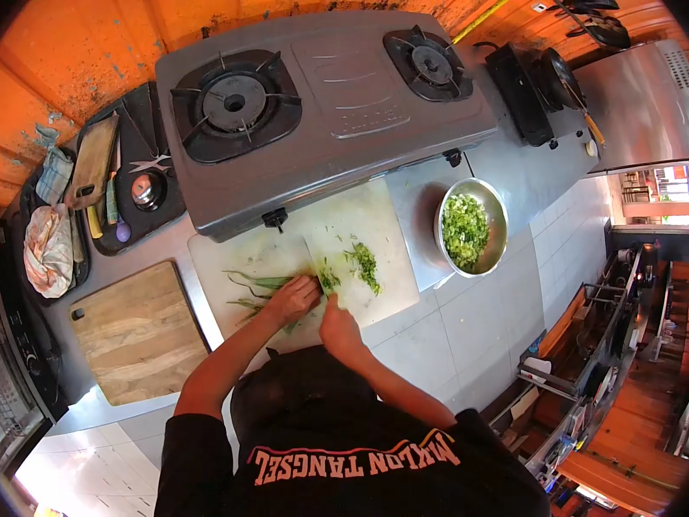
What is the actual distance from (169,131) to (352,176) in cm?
33.6

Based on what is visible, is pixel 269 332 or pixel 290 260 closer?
pixel 269 332

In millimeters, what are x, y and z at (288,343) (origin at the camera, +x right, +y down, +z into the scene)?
(-122, 183, 543)

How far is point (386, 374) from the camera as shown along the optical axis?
41.2 cm

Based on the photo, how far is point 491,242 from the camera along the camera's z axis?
2.254ft

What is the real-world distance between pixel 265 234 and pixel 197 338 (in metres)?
0.279

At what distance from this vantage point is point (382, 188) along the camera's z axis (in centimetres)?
61.0

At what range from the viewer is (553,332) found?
2.123 metres

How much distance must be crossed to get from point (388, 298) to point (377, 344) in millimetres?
1003

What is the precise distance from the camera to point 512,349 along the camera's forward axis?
1.949m

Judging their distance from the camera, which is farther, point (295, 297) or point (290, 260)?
point (290, 260)

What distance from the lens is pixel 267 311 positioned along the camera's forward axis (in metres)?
0.499

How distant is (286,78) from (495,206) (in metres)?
0.626

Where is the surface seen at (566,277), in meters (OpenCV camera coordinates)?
(2.412, 0.212, 2.121)

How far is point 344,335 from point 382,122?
39.5 cm

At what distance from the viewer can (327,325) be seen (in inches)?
18.59

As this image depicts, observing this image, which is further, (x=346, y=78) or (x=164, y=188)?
(x=164, y=188)

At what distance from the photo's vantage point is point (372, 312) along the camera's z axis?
0.613m

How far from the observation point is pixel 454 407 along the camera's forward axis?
72.35 inches

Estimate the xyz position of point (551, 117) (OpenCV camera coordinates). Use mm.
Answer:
(789, -537, 668)

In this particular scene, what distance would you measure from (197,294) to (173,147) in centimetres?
31.4
